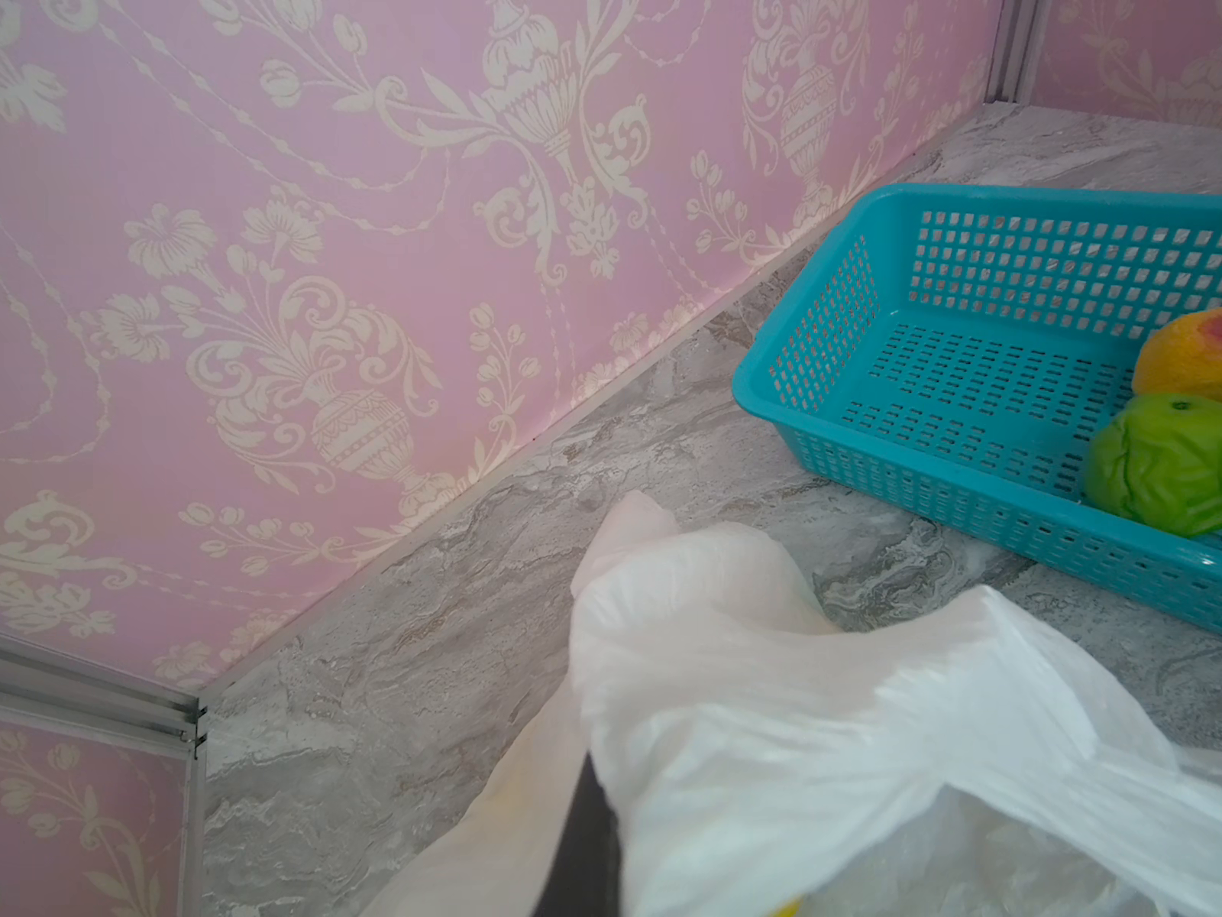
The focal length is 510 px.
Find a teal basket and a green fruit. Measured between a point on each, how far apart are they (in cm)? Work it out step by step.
Teal basket: pixel (939, 361), depth ≈ 47.1 cm
Green fruit: pixel (1168, 472), depth ≈ 30.6 cm
Gap in the image plane ≈ 9.7 cm
Depth gap = 47.1 - 30.6 = 16.5 cm
Total distance = √(gap in the image plane² + depth gap²) = √(9.7² + 16.5²) = 19.1 cm
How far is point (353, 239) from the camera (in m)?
0.407
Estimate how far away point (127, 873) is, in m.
0.429
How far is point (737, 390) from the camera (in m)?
0.390
